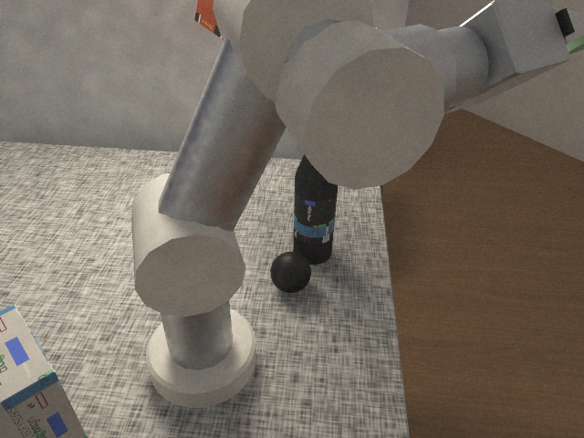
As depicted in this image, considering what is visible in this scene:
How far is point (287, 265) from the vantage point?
60.7 cm

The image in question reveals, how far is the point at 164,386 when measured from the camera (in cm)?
48.6

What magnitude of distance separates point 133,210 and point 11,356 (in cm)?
15.7

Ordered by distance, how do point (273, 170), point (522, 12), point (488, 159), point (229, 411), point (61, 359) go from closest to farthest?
1. point (522, 12)
2. point (229, 411)
3. point (61, 359)
4. point (273, 170)
5. point (488, 159)

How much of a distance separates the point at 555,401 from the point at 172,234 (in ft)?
4.975

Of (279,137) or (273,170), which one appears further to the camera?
(273,170)

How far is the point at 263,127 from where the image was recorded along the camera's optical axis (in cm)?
35.0

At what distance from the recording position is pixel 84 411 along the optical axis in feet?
1.625

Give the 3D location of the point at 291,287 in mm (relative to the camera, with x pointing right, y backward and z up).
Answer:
(-1, -611, -92)

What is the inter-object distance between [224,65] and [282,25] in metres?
0.063

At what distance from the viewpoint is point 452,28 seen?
13.67 inches

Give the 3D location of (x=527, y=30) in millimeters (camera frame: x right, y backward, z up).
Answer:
(172, -334, 137)

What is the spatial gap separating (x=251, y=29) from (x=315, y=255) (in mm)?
429

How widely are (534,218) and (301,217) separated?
1.946 m

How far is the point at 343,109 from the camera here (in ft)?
0.893

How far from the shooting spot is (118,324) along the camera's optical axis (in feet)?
1.938

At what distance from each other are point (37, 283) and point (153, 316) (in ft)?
0.611

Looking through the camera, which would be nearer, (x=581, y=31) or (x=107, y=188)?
(x=581, y=31)

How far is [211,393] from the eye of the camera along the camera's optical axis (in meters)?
0.485

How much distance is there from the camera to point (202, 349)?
1.575 ft

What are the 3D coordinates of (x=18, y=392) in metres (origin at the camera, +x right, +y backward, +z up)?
(-0.205, -0.344, -0.131)

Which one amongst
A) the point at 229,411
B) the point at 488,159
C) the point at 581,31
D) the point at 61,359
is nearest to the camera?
the point at 581,31
